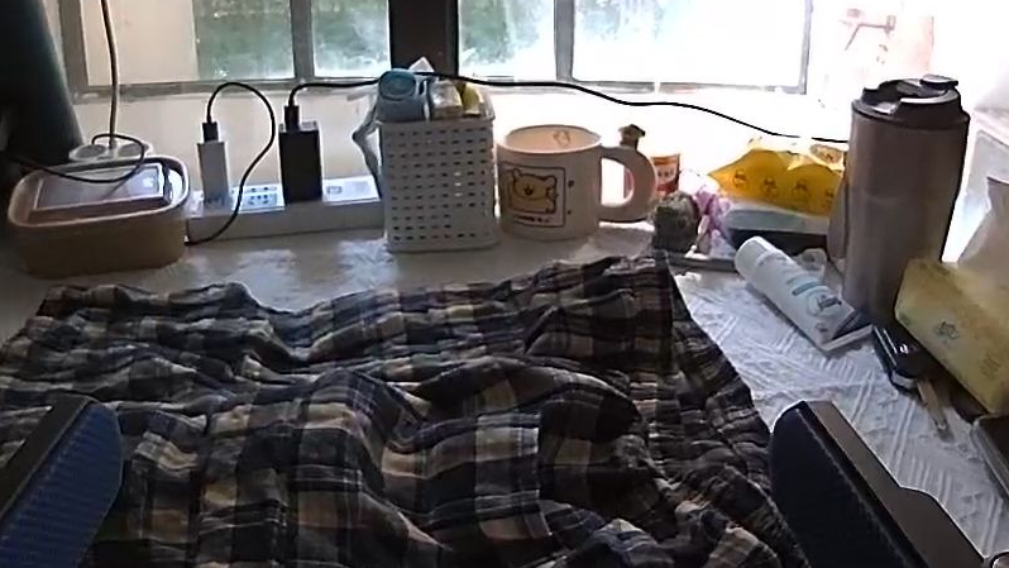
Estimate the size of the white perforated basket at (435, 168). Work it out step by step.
Real span ≈ 11.2 cm
Edges: (434, 120), (443, 250)
Apparent span = √((443 - 434)² + (250 - 120)²) = 130 px
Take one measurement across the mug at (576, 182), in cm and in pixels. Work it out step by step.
Real span ≈ 13.8 cm
Edges: (498, 182), (655, 182)
Apparent span = 655 - 498 = 157 px
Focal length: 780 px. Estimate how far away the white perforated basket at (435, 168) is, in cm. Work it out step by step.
Depth = focal length · real span / apparent span = 780 · 11.2 / 130 = 67.2 cm
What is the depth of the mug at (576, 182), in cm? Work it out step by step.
Depth = focal length · real span / apparent span = 780 · 13.8 / 157 = 68.6 cm
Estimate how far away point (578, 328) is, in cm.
45.1
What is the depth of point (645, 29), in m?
2.146
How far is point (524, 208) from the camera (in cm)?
67.1
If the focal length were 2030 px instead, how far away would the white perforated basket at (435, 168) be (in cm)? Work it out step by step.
Depth = focal length · real span / apparent span = 2030 · 11.2 / 130 = 174.9 cm
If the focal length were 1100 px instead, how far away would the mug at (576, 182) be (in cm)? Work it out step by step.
Depth = focal length · real span / apparent span = 1100 · 13.8 / 157 = 96.7 cm
